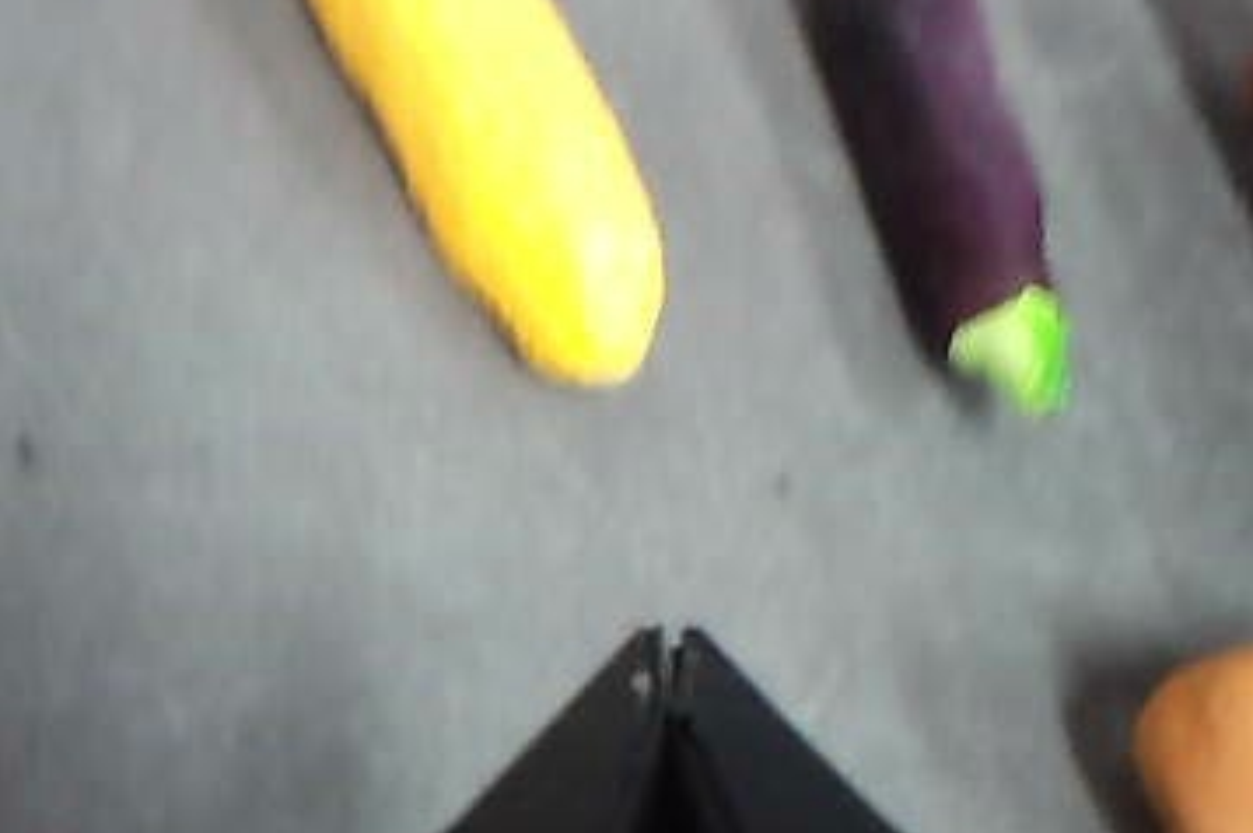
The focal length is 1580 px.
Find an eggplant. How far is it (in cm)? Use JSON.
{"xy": [925, 127], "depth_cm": 38.0}
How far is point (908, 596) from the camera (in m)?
0.33
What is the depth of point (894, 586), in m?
0.33
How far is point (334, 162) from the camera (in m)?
0.33
